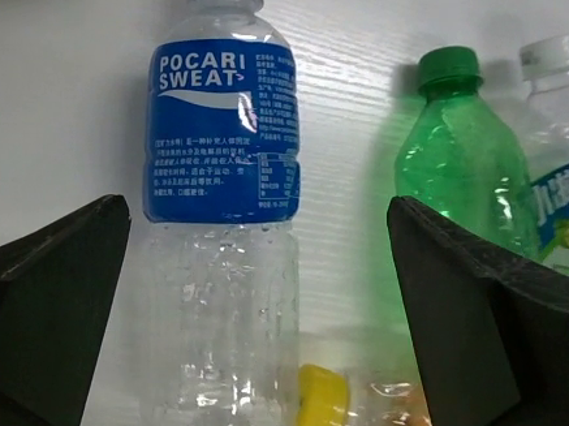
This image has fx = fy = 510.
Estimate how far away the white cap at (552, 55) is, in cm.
26.3
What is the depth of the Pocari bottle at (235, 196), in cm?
19.5
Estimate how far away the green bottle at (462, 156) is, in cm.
24.3
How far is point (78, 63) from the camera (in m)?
0.230
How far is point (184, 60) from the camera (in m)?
0.190
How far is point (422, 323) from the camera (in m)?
0.118
